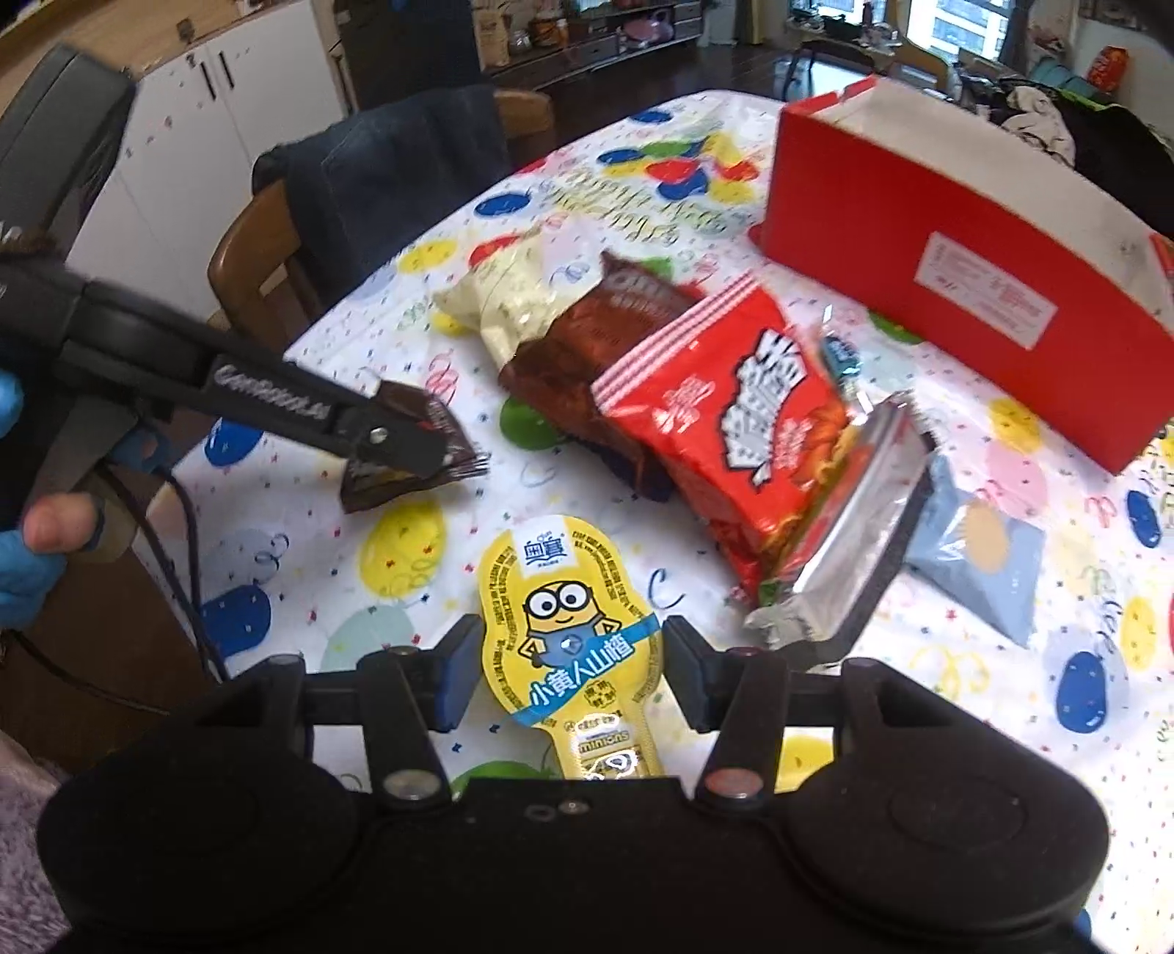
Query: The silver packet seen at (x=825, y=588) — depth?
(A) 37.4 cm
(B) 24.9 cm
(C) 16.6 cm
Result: (C)
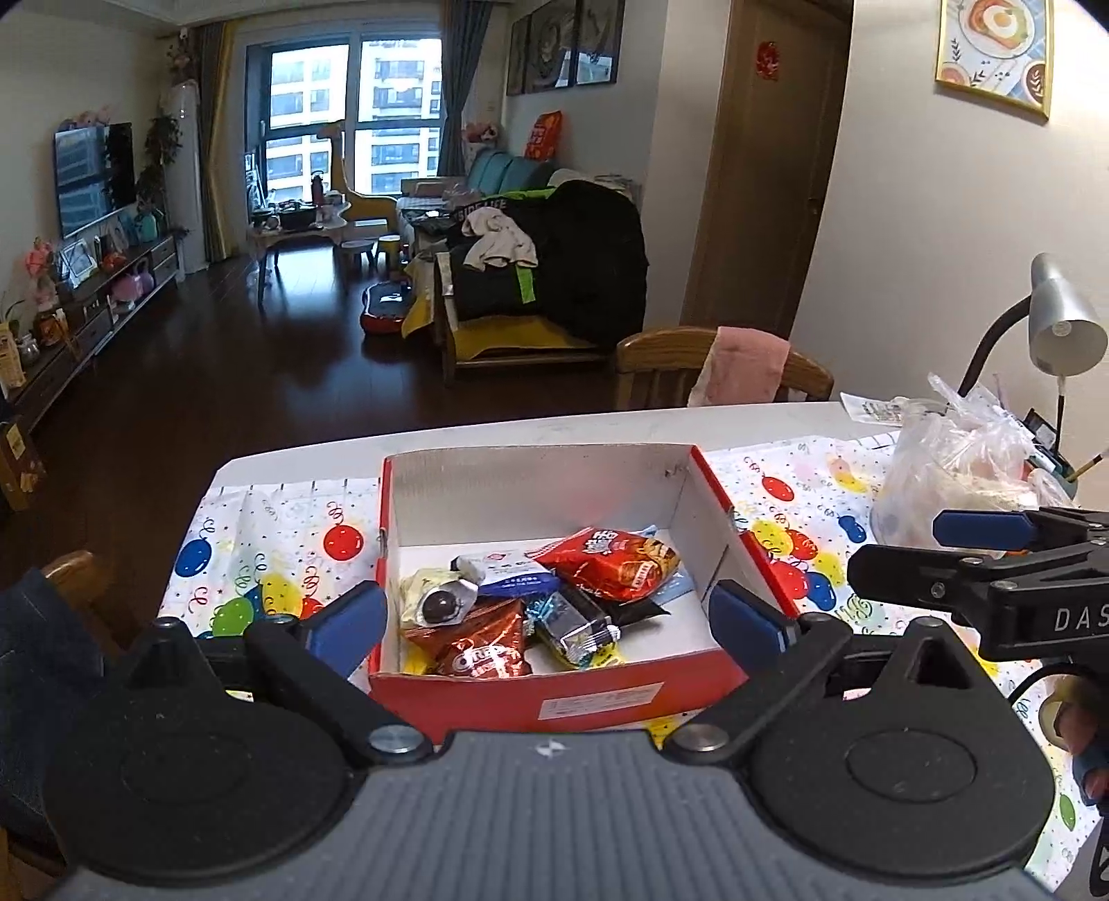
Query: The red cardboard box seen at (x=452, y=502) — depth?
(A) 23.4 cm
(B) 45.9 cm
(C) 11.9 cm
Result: (B)
